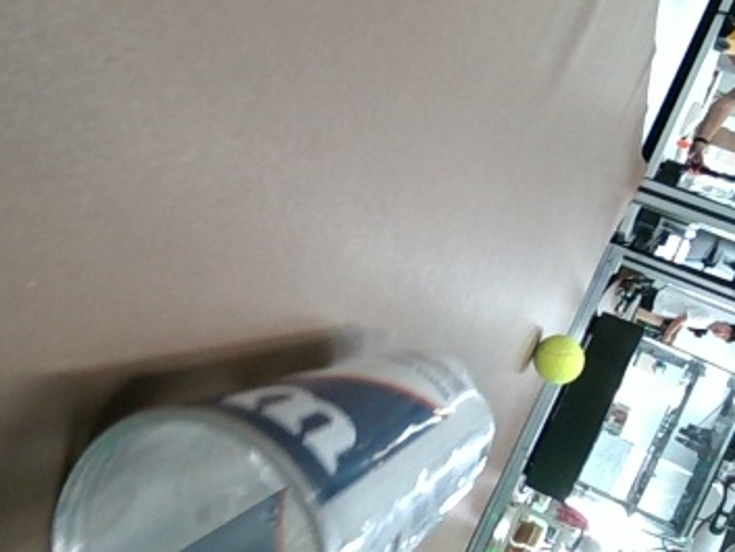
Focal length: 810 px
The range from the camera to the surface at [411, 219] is 374 mm.
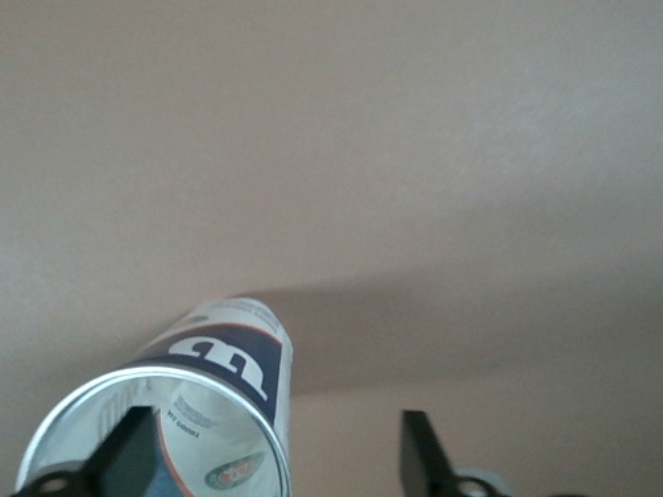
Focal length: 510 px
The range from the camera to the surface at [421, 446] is 132 mm.
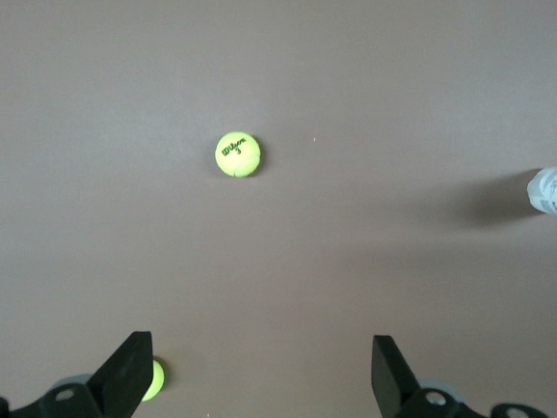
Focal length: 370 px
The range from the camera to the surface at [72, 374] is 687 mm.
